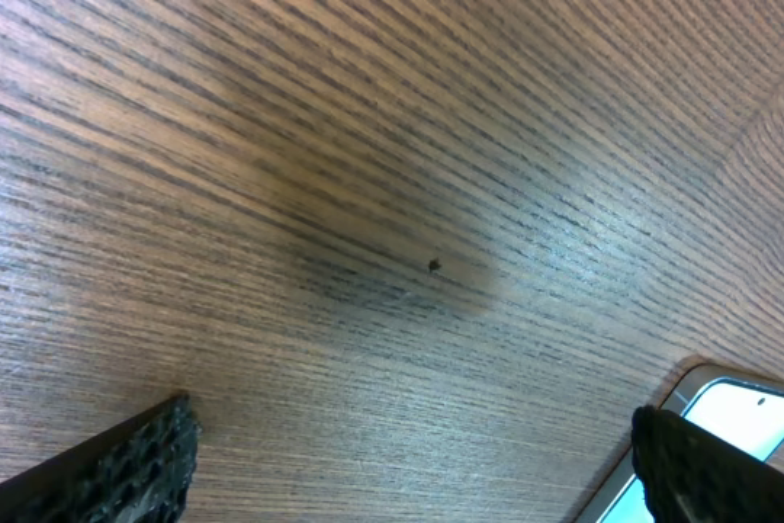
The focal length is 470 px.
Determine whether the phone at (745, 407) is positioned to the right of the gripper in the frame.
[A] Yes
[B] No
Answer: A
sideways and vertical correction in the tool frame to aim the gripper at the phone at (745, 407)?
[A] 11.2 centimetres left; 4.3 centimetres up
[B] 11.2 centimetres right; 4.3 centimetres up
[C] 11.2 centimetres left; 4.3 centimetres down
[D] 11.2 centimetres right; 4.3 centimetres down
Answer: D
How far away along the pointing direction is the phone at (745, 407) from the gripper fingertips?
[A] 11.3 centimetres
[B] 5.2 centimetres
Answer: B
